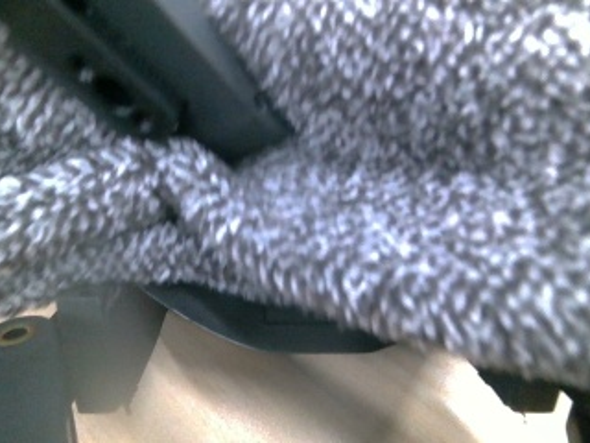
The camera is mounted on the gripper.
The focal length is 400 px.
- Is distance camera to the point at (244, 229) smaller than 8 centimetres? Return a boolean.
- true
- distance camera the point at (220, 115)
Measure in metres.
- about 0.05 metres
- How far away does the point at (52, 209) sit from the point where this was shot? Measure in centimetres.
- about 6 centimetres
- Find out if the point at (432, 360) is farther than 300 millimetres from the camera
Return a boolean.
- false
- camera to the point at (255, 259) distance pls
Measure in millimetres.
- about 63 millimetres
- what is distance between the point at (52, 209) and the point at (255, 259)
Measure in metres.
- about 0.03 metres
